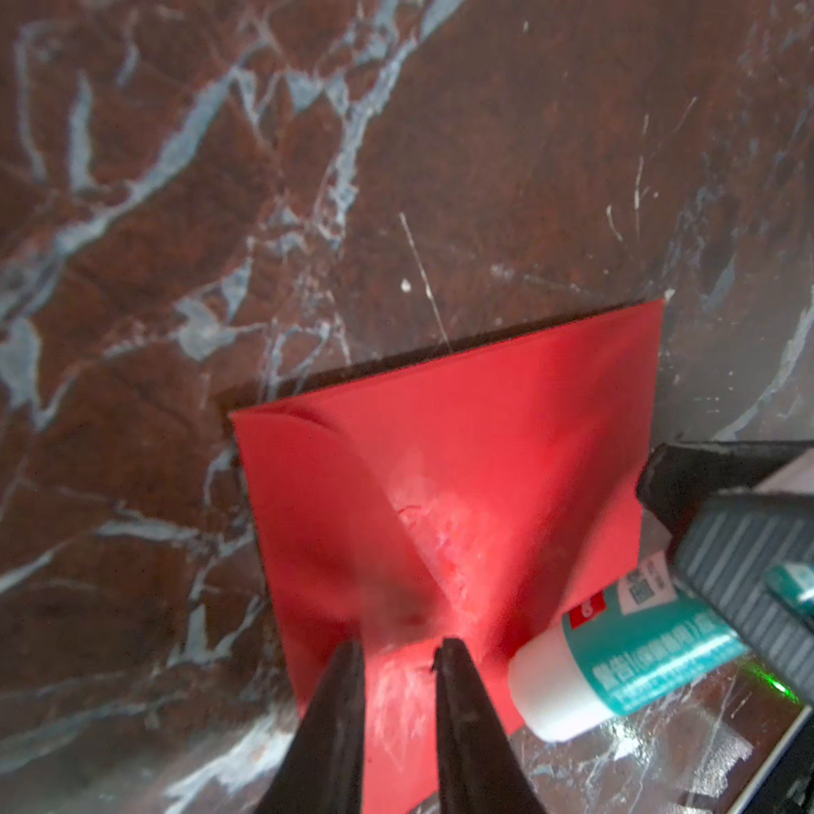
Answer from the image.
Tell me the gap between the fingertips and the flat red paper envelope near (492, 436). (Unit: centimetres) Leave out the unit.
5
In this wrist-cam shot, is the teal label right of the fingers? (Y/N)
Y
